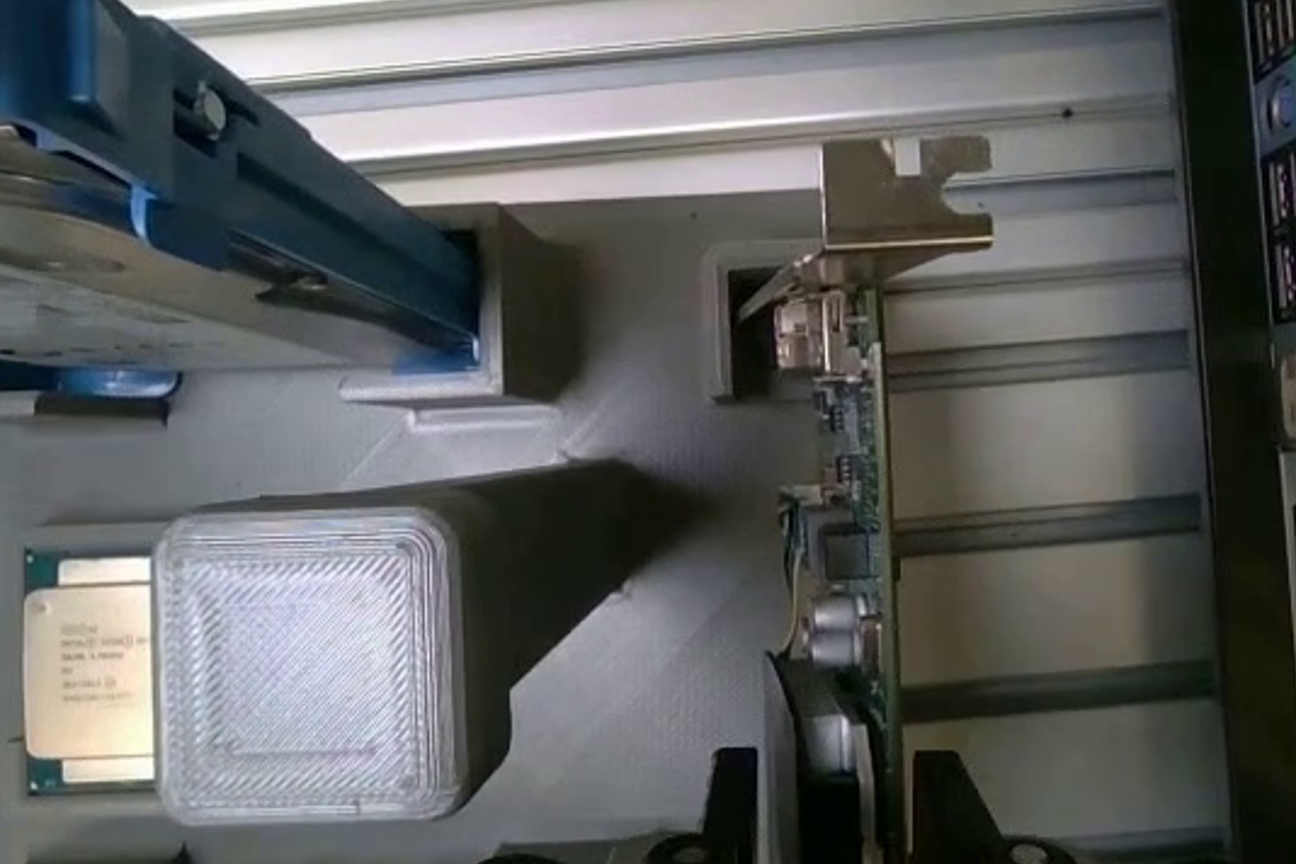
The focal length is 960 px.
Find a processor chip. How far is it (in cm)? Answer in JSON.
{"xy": [88, 632], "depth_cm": 20.7}
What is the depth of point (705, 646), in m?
0.221
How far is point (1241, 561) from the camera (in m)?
0.210
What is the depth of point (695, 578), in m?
0.222
